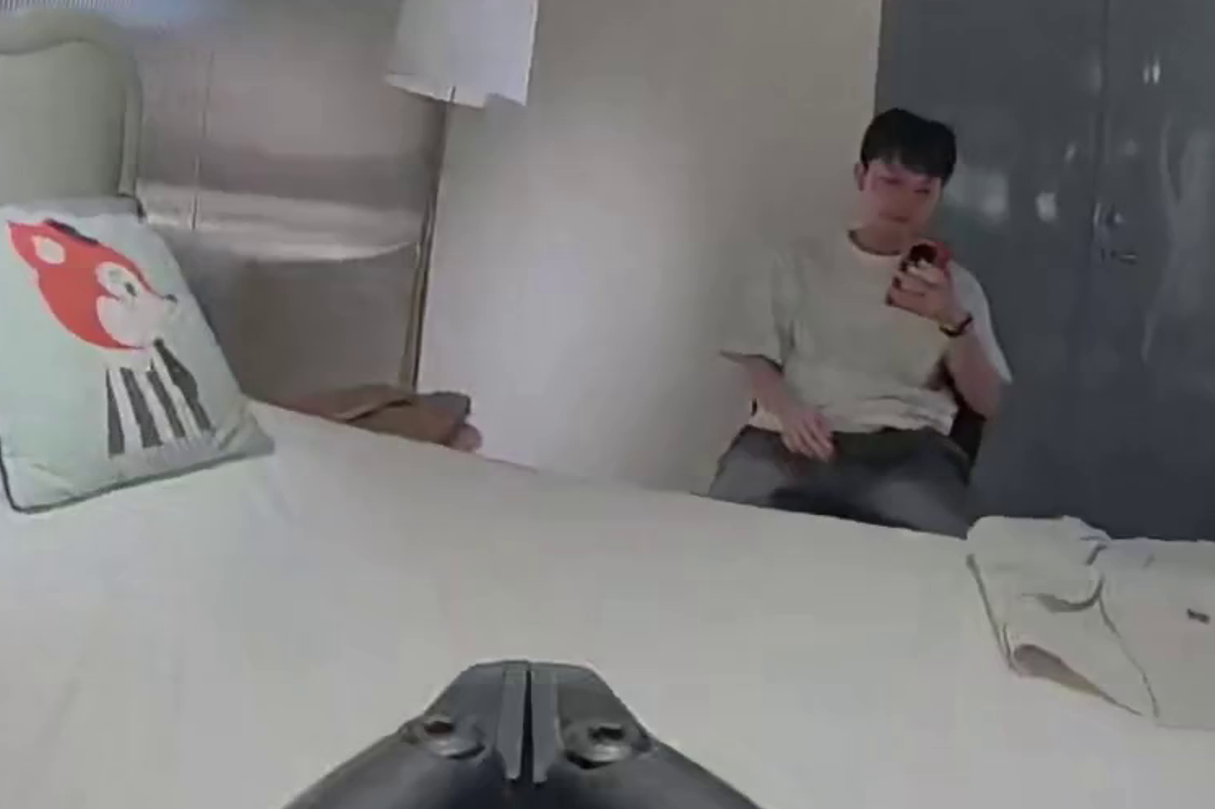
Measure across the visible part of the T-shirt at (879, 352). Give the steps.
Real size ≈ 49.4 cm
Edge pixels: (757, 266), (957, 406)
Size in pixels = √((957 − 757)² + (406 − 266)²) = 244 px
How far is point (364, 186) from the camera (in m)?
2.58
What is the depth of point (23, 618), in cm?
64.3
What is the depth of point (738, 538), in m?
1.08
